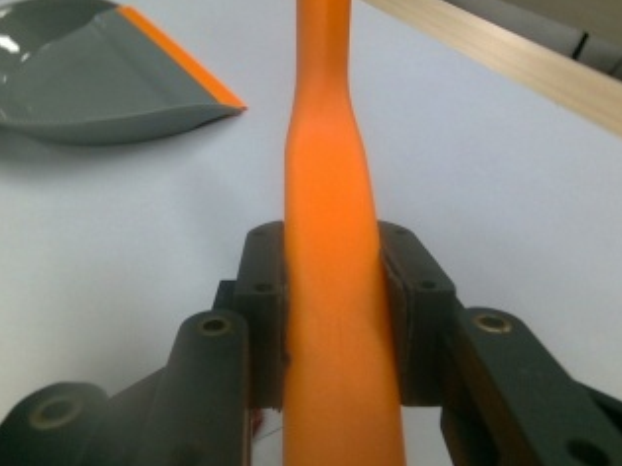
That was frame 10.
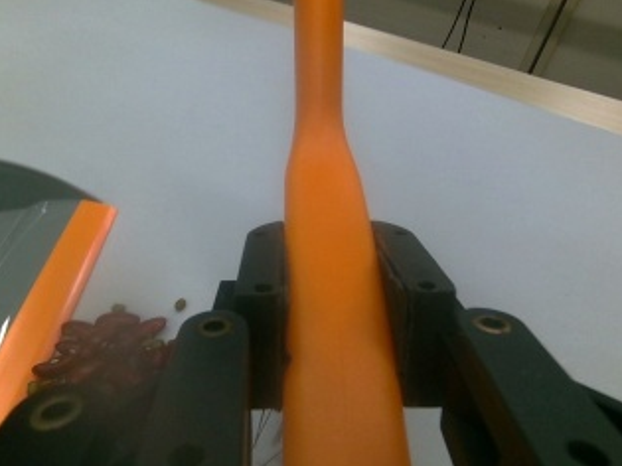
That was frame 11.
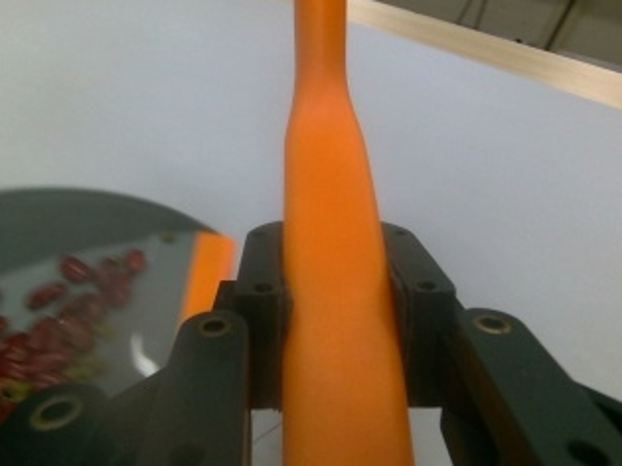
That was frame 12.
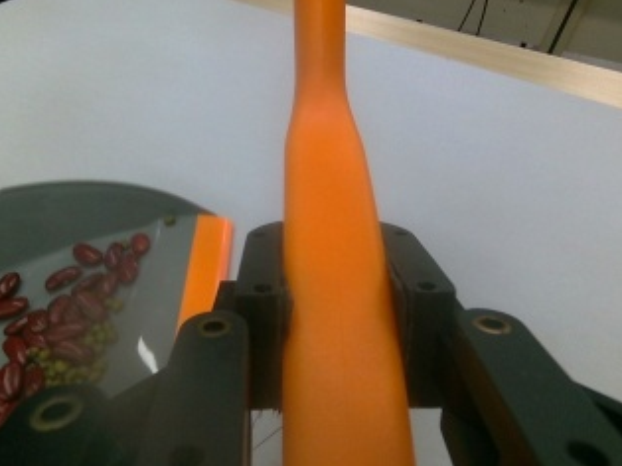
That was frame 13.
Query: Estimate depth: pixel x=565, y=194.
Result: roughly 24.1cm
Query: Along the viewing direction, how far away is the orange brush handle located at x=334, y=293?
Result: roughly 8.8cm
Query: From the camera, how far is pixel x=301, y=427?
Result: roughly 7.3cm
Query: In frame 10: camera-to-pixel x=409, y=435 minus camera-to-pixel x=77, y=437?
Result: roughly 11.0cm
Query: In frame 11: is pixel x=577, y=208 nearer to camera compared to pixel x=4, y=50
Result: yes
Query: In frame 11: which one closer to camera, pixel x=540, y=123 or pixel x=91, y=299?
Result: pixel x=91, y=299
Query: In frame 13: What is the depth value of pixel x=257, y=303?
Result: roughly 7.9cm
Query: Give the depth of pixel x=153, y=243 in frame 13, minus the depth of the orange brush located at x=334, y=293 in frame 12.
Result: 11.6cm
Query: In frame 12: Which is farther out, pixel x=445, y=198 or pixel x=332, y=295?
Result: pixel x=445, y=198
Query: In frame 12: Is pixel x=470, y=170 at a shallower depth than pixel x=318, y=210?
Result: no
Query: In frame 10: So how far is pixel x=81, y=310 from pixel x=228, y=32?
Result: roughly 25.1cm
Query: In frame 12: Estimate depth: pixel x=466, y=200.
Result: roughly 22.4cm
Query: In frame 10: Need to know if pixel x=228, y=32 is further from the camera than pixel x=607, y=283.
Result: yes
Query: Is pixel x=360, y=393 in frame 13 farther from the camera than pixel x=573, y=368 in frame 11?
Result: no
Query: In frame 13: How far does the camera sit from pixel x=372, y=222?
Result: roughly 10.4cm
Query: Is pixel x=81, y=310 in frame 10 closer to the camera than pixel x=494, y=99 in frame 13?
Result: yes
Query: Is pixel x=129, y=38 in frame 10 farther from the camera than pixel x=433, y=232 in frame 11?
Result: yes
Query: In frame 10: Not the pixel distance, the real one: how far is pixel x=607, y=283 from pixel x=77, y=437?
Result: roughly 22.9cm
